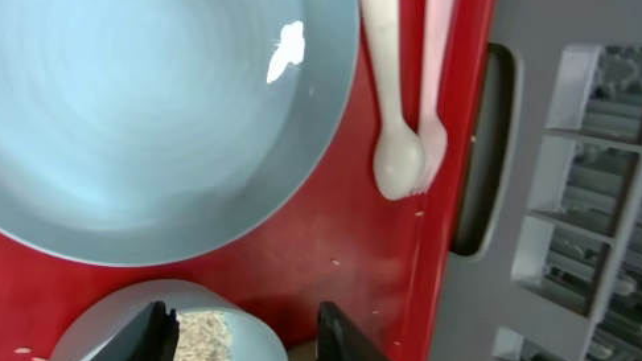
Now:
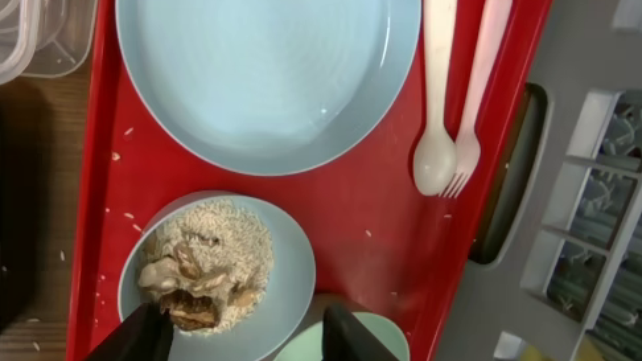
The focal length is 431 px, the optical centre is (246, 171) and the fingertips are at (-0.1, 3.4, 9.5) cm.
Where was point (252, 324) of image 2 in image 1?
out of view
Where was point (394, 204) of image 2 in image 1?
[359, 220]
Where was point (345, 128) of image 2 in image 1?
[288, 158]
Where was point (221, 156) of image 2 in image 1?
[126, 248]
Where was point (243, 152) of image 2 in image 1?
[158, 227]
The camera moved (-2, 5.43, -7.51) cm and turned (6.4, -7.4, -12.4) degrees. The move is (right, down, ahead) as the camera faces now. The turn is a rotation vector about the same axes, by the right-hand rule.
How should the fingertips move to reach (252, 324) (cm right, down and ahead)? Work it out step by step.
In image 1: out of view, so can't triangulate
Estimated depth ≈ 29.3 cm
Right of the camera = (x - centre x) × depth / focal length = (252 - 246) × 29.3 / 431 = 0.4 cm
Down from the camera = (y - centre y) × depth / focal length = (324 - 171) × 29.3 / 431 = 10.4 cm
Offset = (right, down, depth) - fingertips = (0.4, 10.4, 29.3) - (-0.1, 3.4, 9.5) = (0.5, 7.0, 19.8) cm
Between the fingers? no
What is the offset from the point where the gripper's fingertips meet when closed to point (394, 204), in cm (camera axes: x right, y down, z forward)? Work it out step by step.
In image 1: (359, 220)
Lens distortion: small
With the camera's turn undone = (359, 220) rotated by (-6.4, 7.4, 12.4) degrees = (404, 304)
Shift in y = 304 - 204 = 100 px
Pixels from centre = 304 - 171 = 133 px
Depth = (focal length × move down - pixels from centre × move ahead) / shift = (431 × 5.43 - 133 × (-7.51)) / 100 = (2340.33 - (-998.83)) / 100 = 3339.16 / 100 = 33.4 cm
Right of the camera = (x - centre x) × depth / focal length = (394 - 246) × 33.4 / 431 = 11.5 cm
Down from the camera = (y - centre y) × depth / focal length = (204 - 171) × 33.4 / 431 = 2.6 cm
Offset = (right, down, depth) - fingertips = (11.5, 2.6, 33.4) - (-0.1, 3.4, 9.5) = (11.6, -0.8, 23.9) cm
Between the fingers? no
